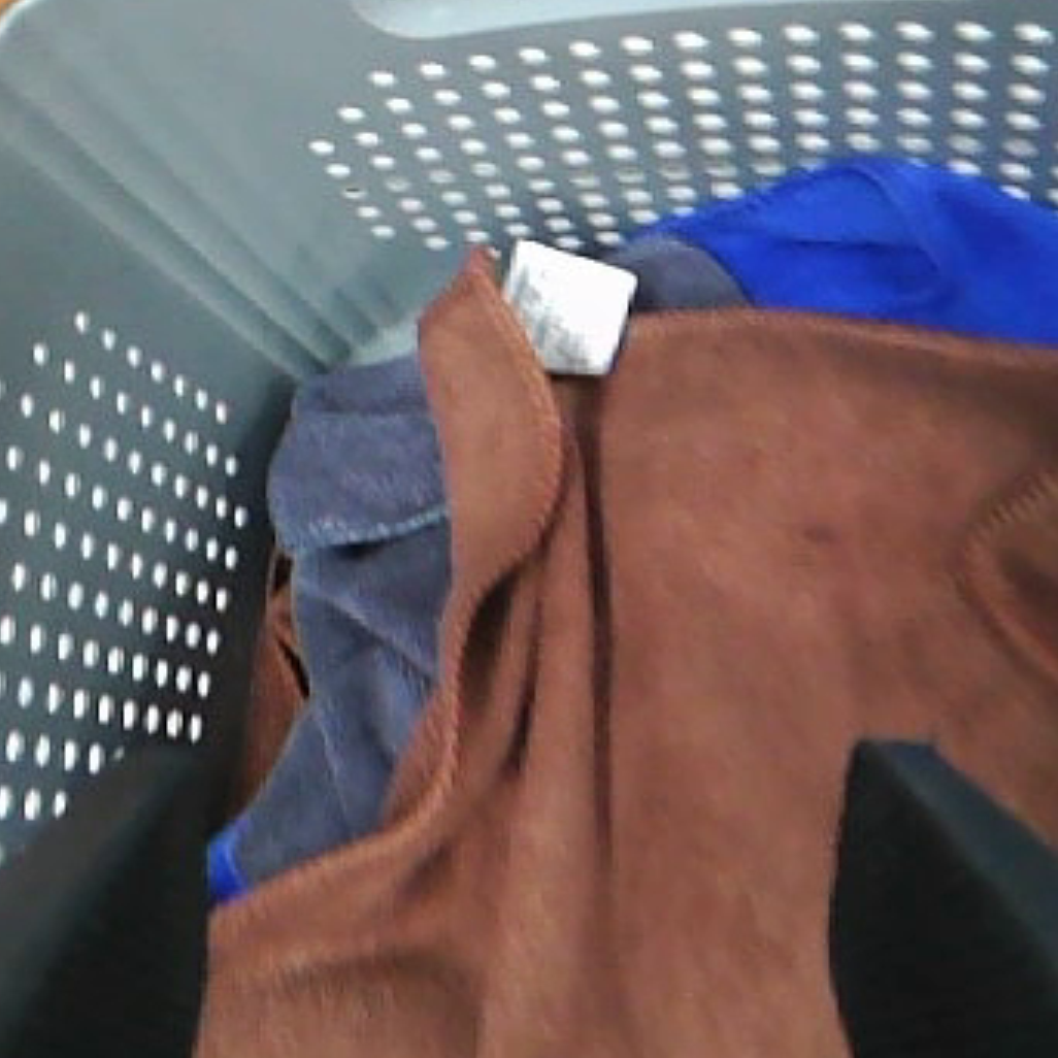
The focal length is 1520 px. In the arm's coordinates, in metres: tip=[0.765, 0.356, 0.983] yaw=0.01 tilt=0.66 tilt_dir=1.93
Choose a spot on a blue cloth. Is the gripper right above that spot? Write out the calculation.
Blue cloth: at (954, 245)
Spot straight below the gripper: (721, 849)
Offset right in the picture ≈ 0.047 m
Offset up in the picture ≈ 0.124 m
Picture right, in the arm's axes = (cos(yaw), sin(yaw)) = (cos(0.01), sin(0.01)) = (1.000, 0.010)
Picture up, in the arm's axes = (-sin(yaw), cos(yaw)) = (-0.010, 1.000)
Move = offset right × picture right + offset up × picture up = 0.047 × (1.000, 0.010) + 0.124 × (-0.010, 1.000) = (0.046, 0.124) m
Target = tip + move = (0.765, 0.356) + (0.046, 0.124) = (0.811, 0.480) m
Distance to move = √(0.046² + 0.124²) = 0.132 m
Lined up (within 0.02 m)? 0.132 ≥ 0.02, so no
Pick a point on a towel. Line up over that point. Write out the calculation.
Towel: at (771, 802)
Spot straight below the gripper: (721, 849)
Offset right in the picture ≈ 0.008 m
Offset up in the picture ≈ 0.009 m
Picture right, in the arm's axes = (cos(yaw), sin(yaw)) = (cos(0.01), sin(0.01)) = (1.000, 0.010)
Picture up, in the arm's axes = (-sin(yaw), cos(yaw)) = (-0.010, 1.000)
Move = offset right × picture right + offset up × picture up = 0.008 × (1.000, 0.010) + 0.009 × (-0.010, 1.000) = (0.008, 0.009) m
Target = tip + move = (0.765, 0.356) + (0.008, 0.009) = (0.773, 0.365) m
Distance to move = √(0.008² + 0.009²) = 0.012 m
Already lined up (within 0.02 m)? 0.012 < 0.02, so yes
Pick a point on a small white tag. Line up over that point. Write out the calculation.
Small white tag: at (570, 307)
Spot straight below the gripper: (721, 849)
Offset right in the picture ≈ -0.033 m
Offset up in the picture ≈ 0.112 m
Picture right, in the arm's axes = (cos(yaw), sin(yaw)) = (cos(0.01), sin(0.01)) = (1.000, 0.010)
Picture up, in the arm's axes = (-sin(yaw), cos(yaw)) = (-0.010, 1.000)
Move = offset right × picture right + offset up × picture up = -0.033 × (1.000, 0.010) + 0.112 × (-0.010, 1.000) = (-0.034, 0.112) m
Target = tip + move = (0.765, 0.356) + (-0.034, 0.112) = (0.731, 0.468) m
Distance to move = √((-0.034)² + 0.112²) = 0.117 m
Already lined up (within 0.02 m)? 0.117 ≥ 0.02, so no
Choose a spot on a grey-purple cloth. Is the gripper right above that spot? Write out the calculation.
Grey-purple cloth: at (369, 552)
Spot straight below the gripper: (721, 849)
Offset right in the picture ≈ -0.077 m
Offset up in the picture ≈ 0.061 m
Picture right, in the arm's axes = (cos(yaw), sin(yaw)) = (cos(0.01), sin(0.01)) = (1.000, 0.010)
Picture up, in the arm's axes = (-sin(yaw), cos(yaw)) = (-0.010, 1.000)
Move = offset right × picture right + offset up × picture up = -0.077 × (1.000, 0.010) + 0.061 × (-0.010, 1.000) = (-0.078, 0.060) m
Target = tip + move = (0.765, 0.356) + (-0.078, 0.060) = (0.687, 0.416) m
Distance to move = √((-0.078)² + 0.060²) = 0.098 m
Lined up (within 0.02 m)? 0.098 ≥ 0.02, so no
